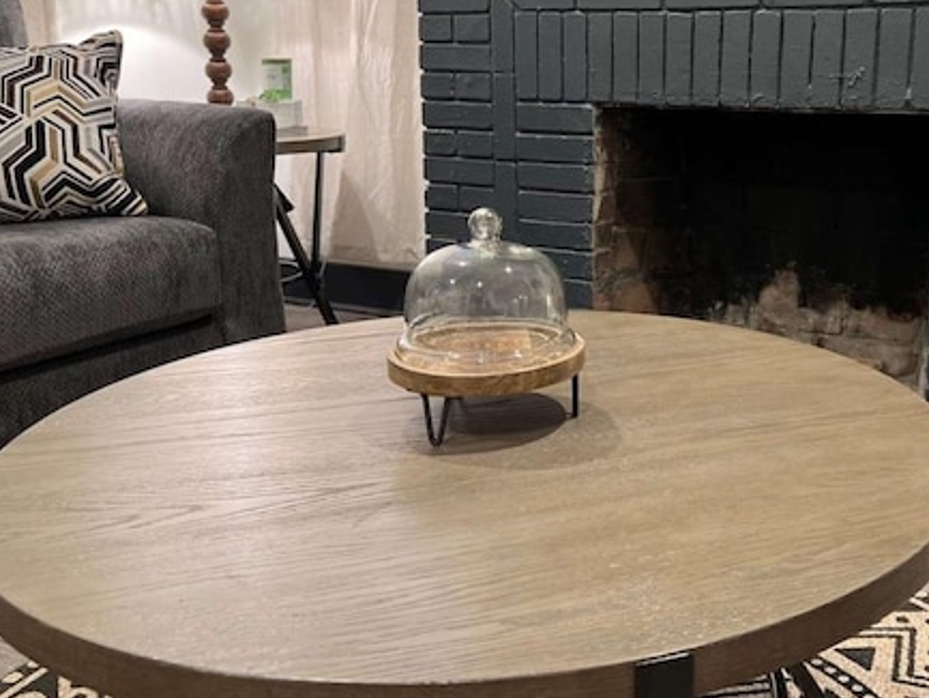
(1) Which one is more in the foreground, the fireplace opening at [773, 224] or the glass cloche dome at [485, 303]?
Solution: the glass cloche dome
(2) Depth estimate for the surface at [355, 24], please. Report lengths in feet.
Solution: 12.4 ft
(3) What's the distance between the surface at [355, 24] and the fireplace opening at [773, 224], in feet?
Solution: 4.1 ft
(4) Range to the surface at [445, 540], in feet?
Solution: 5.1 ft
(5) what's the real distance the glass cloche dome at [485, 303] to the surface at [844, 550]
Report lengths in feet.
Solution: 1.9 ft
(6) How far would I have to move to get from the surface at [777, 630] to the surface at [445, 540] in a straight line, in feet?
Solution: 1.2 ft
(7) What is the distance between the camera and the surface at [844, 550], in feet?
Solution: 5.0 ft
